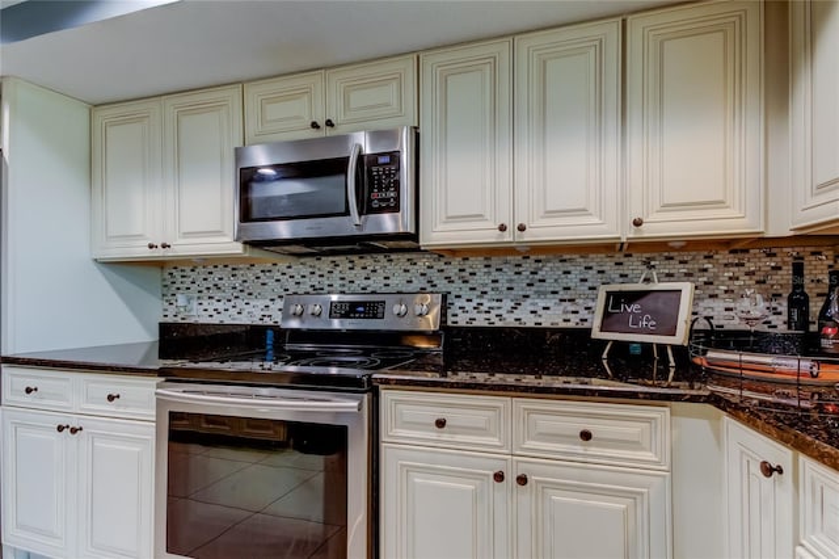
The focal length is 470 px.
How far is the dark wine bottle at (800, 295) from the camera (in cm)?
162.7
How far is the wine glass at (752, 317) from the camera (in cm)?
169.2
